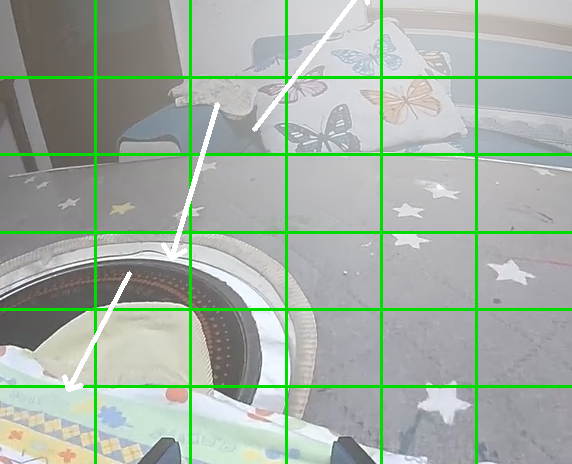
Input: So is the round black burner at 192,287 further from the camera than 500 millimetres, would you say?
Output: No.
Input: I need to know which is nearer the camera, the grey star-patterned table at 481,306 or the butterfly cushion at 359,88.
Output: The grey star-patterned table.
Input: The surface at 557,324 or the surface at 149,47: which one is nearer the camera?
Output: The surface at 557,324.
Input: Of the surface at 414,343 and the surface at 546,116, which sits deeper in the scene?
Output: The surface at 546,116.
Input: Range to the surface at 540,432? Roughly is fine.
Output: 166 millimetres.
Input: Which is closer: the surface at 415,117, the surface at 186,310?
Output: The surface at 186,310.
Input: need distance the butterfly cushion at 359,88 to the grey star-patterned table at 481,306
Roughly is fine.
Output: 1254 millimetres.
